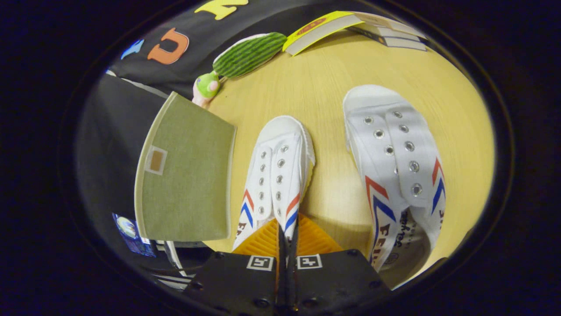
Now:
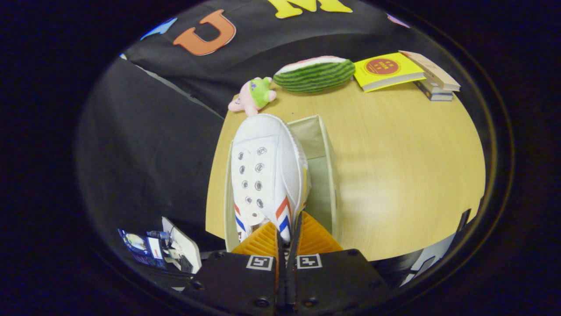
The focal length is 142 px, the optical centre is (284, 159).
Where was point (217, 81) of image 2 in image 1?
[188, 82]
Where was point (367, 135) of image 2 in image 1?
[272, 97]
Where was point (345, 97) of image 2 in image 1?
[276, 68]
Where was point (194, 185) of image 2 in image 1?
hidden
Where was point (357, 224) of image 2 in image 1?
[235, 211]
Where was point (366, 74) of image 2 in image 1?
[293, 38]
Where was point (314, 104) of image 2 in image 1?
[243, 83]
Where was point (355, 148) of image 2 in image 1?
[254, 115]
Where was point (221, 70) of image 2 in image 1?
[188, 72]
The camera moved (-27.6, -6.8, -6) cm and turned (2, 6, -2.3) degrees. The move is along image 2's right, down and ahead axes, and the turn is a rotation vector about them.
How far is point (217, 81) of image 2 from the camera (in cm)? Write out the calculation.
Same point in image 1: (188, 82)
Lens distortion: too large to triangulate
Depth by eye ≈ 62.2 cm
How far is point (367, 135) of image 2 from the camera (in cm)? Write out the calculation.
Same point in image 1: (272, 97)
Lens distortion: too large to triangulate
Depth by eye ≈ 33.5 cm
